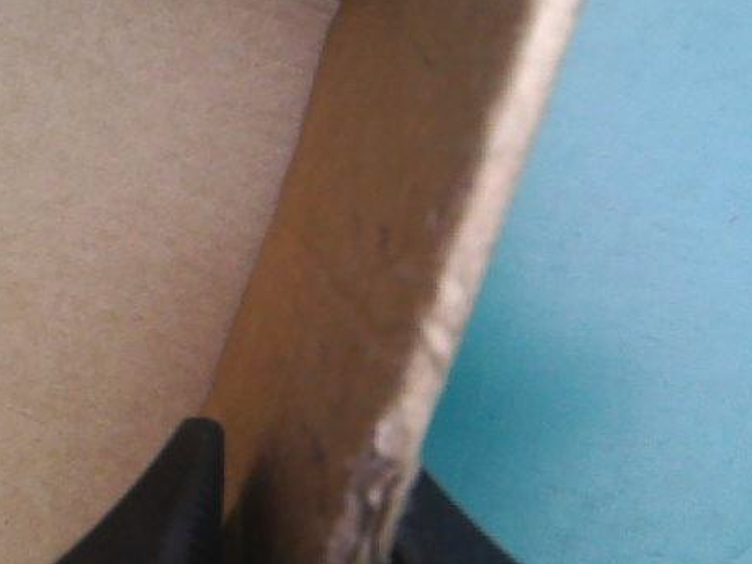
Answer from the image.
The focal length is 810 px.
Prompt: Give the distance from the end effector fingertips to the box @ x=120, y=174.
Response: ~8.8 centimetres

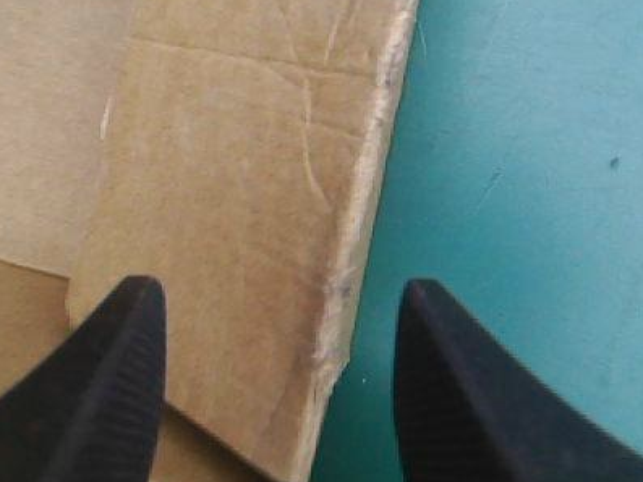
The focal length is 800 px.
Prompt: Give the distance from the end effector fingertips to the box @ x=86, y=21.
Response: ~21.4 centimetres

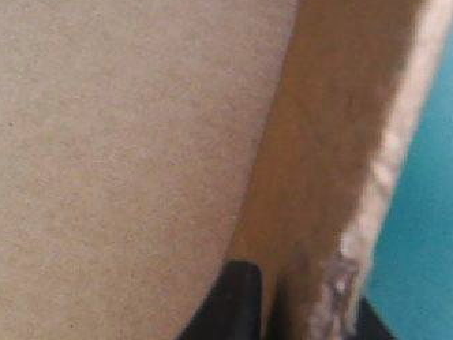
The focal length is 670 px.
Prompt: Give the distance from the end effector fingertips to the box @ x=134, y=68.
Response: ~9.5 centimetres

